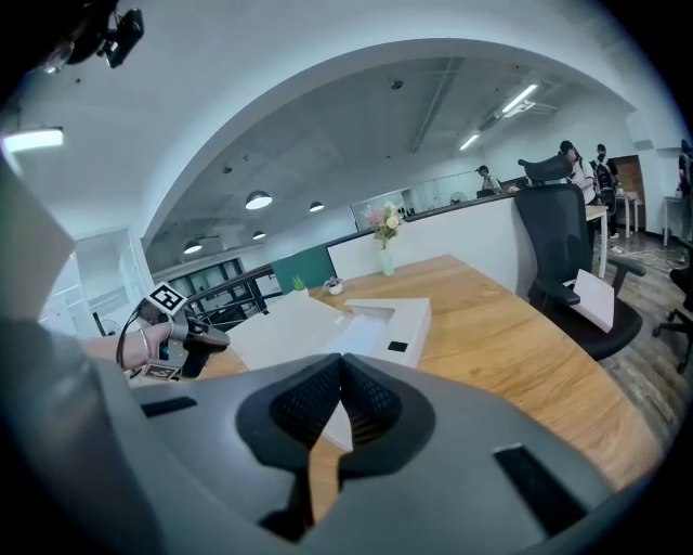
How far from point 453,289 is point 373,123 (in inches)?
173.38

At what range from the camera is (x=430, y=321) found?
0.350 meters

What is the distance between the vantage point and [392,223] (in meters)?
0.569

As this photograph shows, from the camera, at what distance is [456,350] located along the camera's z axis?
0.248 m

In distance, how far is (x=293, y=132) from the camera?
8.676 feet

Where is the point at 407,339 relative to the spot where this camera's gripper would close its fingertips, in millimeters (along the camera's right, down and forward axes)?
(111, 57, 145)

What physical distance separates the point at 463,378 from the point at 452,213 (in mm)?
747

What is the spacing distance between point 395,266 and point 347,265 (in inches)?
10.00

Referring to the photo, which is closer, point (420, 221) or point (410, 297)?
point (410, 297)

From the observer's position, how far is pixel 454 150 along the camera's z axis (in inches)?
166.15

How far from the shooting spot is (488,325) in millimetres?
261

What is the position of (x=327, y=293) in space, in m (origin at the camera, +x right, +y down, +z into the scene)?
(-0.085, 0.095, 0.785)

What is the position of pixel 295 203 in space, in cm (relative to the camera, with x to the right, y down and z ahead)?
(-186.4, -263.2, 570.1)

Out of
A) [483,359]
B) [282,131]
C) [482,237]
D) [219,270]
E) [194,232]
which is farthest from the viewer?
[219,270]

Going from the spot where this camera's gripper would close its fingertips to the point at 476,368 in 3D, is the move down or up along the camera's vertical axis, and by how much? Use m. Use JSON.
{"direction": "down", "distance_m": 0.098}

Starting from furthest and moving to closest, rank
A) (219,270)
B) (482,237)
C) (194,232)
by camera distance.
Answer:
(219,270) → (194,232) → (482,237)

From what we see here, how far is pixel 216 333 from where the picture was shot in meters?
0.270

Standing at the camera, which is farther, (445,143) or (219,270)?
(219,270)

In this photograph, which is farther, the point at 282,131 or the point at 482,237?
the point at 282,131

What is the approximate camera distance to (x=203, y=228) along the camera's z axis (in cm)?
416.2

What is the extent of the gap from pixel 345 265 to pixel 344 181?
5401 millimetres

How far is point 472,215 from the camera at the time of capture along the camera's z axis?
0.661 meters

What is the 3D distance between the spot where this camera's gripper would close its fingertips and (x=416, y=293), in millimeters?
464

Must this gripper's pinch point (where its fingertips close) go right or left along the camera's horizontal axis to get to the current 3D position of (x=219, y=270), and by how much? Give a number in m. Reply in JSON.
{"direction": "left", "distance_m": 4.831}

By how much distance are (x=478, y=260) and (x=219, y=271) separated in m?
7.244

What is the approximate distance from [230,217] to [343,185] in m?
4.170

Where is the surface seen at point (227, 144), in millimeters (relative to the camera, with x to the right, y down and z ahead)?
(-1024, -1129, 1021)
